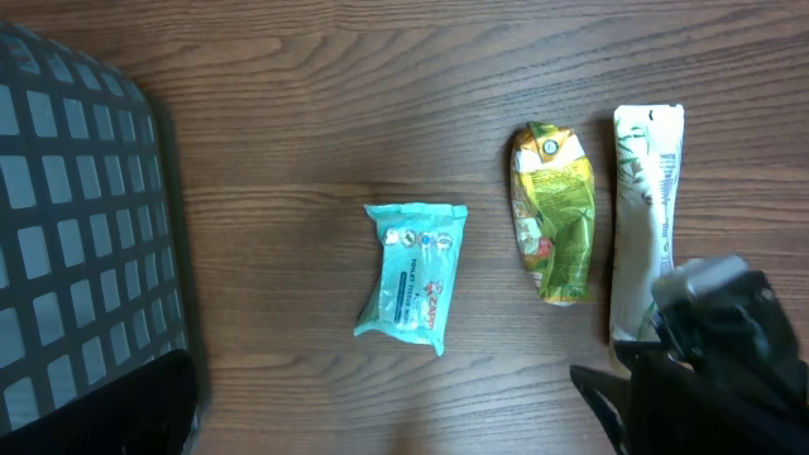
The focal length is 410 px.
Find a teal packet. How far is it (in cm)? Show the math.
Location: (420, 228)
Opposite edges: (394, 336), (417, 204)
Span in the image = √((417 − 394)² + (336 − 204)²) = 134 px
True span ≈ 11.9 cm
Depth = focal length × true span / span in the image = 410 × 11.9 / 134 = 36.4 cm
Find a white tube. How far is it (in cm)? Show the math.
Location: (650, 125)
Opposite edges: (616, 223), (672, 224)
Span in the image = √((672 − 616)² + (224 − 223)²) = 56 px
True span ≈ 4.2 cm
Depth = focal length × true span / span in the image = 410 × 4.2 / 56 = 30.8 cm
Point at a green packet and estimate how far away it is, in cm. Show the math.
Location: (551, 171)
Opposite edges: (553, 125), (553, 303)
Span in the image = 303 − 125 = 178 px
True span ≈ 13.0 cm
Depth = focal length × true span / span in the image = 410 × 13.0 / 178 = 29.9 cm
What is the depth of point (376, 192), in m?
0.36
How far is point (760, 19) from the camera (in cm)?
30.9
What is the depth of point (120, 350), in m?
0.27
